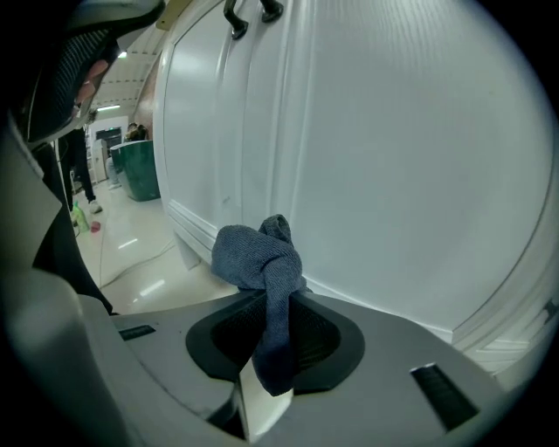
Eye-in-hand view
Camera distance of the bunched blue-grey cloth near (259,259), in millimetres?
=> Roughly 98 millimetres
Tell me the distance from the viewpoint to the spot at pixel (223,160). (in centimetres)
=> Roughly 13.2 centimetres
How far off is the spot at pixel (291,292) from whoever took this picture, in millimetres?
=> Roughly 92 millimetres
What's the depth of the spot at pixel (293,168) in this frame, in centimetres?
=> Roughly 9.6 centimetres
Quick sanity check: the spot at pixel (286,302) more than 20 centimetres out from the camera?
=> No
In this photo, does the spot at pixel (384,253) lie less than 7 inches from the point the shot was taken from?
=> Yes
